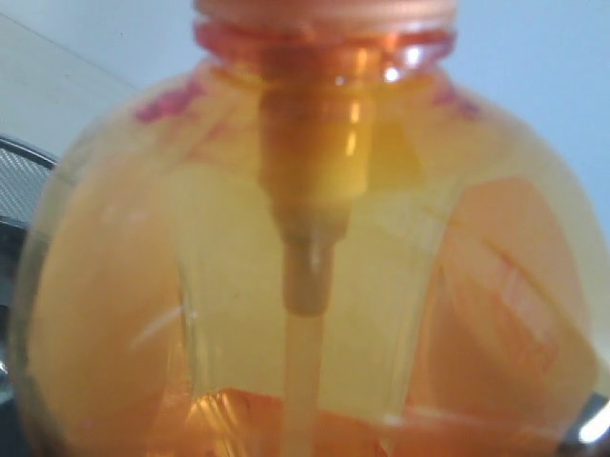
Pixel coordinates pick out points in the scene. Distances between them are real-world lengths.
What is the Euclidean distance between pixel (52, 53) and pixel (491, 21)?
42.6 cm.
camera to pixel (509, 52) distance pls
43.0 cm.
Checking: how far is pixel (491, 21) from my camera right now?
42.1 cm.
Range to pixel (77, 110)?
41.9 cm.
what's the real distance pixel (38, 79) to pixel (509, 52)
42.8 cm.
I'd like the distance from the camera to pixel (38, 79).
43.1 cm.
